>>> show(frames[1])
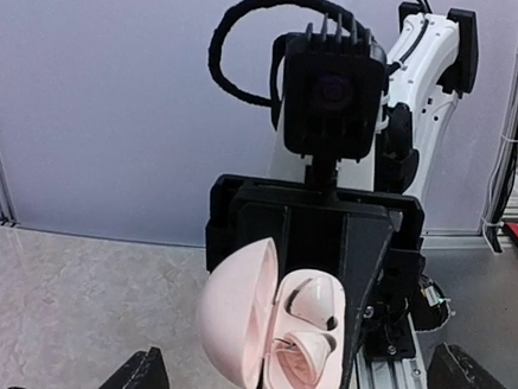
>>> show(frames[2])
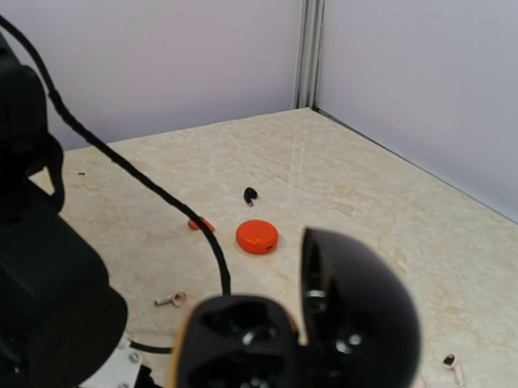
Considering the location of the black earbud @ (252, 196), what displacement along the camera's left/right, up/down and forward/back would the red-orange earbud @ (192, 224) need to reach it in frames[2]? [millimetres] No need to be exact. right: 75 millimetres; up: 30 millimetres; forward: 60 millimetres
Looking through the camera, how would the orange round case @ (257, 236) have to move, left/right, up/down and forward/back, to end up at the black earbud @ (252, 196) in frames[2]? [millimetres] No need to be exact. left: 0 millimetres; up: 38 millimetres; forward: 104 millimetres
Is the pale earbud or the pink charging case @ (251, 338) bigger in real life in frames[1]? the pink charging case
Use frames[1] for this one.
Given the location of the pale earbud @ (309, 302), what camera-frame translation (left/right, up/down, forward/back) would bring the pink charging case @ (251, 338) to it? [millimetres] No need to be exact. right: 15 millimetres; up: 4 millimetres; forward: 18 millimetres
